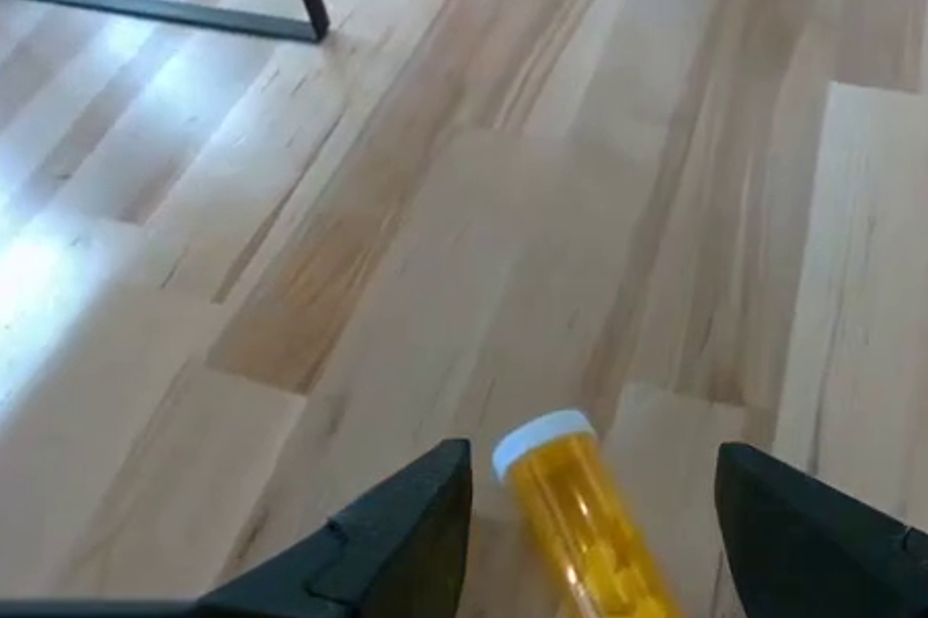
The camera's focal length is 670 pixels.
Q1. Estimate the left/right move needed to align the gripper with the orange medicine bottle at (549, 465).
A1. From here, 10 mm left.

Q2. lateral offset of the white cap from the end effector's fingertips.
A2. I'd say 6 mm left.

Q3. how far do the fingers have to go forward to get to the white cap
A3. Around 50 mm forward.

Q4. how much further forward from the fingertips to the orange medicine bottle
A4. 45 mm forward.

